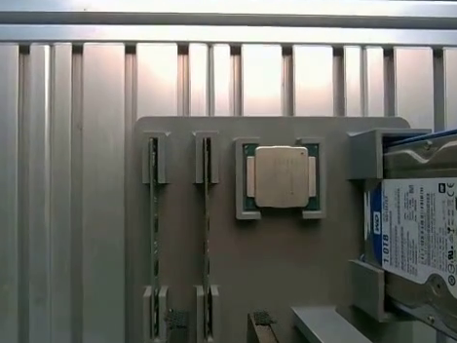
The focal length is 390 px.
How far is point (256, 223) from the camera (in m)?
0.282
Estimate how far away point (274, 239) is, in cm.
28.2
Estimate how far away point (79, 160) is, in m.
0.287
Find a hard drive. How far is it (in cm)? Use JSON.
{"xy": [439, 209], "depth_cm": 19.6}
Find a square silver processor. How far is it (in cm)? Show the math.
Position in the image: (282, 166)
Edges: (282, 146), (282, 208)
Size in pixels = 208 - 146 = 62 px
Physical size ~ 4.3 cm
Distance from the camera = focal length * physical size / size in pixels = 390 * 4.3 / 62 = 27.0 cm
